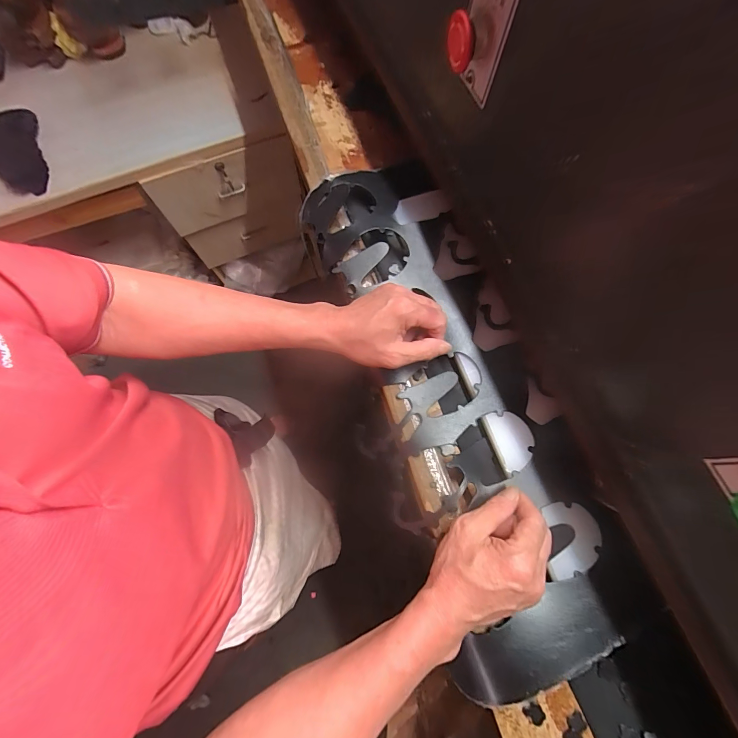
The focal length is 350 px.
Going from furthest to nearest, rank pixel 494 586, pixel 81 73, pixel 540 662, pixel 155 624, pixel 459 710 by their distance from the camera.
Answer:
pixel 81 73, pixel 459 710, pixel 540 662, pixel 494 586, pixel 155 624

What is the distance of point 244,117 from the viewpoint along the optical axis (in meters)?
0.857

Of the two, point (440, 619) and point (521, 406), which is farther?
point (521, 406)

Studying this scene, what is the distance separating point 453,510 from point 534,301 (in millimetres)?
247

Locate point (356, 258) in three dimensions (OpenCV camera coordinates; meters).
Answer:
(-0.014, -0.130, 0.412)

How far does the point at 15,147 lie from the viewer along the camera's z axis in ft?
2.493

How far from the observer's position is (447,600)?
0.287 m

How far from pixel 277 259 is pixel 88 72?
642 millimetres

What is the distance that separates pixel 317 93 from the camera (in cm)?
54.7

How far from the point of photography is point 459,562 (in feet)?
0.957

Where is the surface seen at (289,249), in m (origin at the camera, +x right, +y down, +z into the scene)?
(-0.284, -0.425, 1.241)

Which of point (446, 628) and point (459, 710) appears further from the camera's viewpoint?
point (459, 710)

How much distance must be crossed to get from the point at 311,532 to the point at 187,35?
1200 mm

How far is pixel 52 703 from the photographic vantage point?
0.166 metres

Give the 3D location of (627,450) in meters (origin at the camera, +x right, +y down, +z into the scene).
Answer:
(0.228, 0.072, 0.309)

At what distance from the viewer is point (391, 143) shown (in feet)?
1.674

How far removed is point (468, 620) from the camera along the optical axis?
0.936ft

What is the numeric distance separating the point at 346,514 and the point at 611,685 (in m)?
1.029

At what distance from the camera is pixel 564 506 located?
0.347 meters

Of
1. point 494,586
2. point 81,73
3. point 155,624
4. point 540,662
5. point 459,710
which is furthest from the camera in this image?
point 81,73

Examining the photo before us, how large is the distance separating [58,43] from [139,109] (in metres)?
0.223

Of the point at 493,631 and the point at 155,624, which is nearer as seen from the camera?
the point at 155,624

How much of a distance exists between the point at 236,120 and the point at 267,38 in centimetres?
30.7
